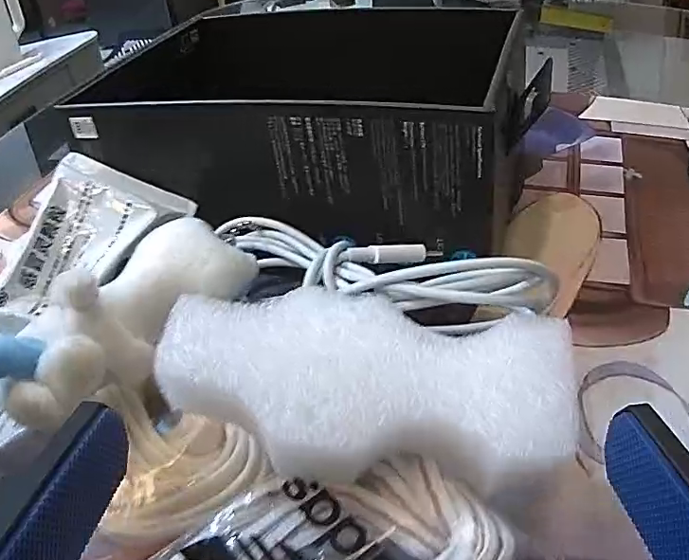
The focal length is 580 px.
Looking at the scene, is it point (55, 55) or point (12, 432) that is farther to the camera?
point (55, 55)

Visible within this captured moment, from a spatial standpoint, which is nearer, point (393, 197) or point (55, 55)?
point (393, 197)

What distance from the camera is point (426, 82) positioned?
0.271 metres

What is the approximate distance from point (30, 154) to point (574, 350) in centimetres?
38.9

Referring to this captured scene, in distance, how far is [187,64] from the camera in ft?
0.942

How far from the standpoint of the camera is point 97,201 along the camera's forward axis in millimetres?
214

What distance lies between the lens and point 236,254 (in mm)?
178

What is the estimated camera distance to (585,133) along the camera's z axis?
0.947 ft

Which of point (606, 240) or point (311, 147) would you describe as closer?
point (311, 147)

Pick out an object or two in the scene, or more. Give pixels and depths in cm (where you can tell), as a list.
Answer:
- white foam block (369, 379): 11.8 cm
- charger cable (416, 274)

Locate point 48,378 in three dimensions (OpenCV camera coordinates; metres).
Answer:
(-0.070, 0.024, 0.125)

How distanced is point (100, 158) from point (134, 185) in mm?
22

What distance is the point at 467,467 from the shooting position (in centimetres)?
11.4

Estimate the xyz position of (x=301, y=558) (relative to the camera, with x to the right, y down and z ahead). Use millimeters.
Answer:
(-9, 59, 112)

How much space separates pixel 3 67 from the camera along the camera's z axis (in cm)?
98.6

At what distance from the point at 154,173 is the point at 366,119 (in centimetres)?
9.3

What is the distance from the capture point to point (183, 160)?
0.206m

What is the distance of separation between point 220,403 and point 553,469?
0.071 metres
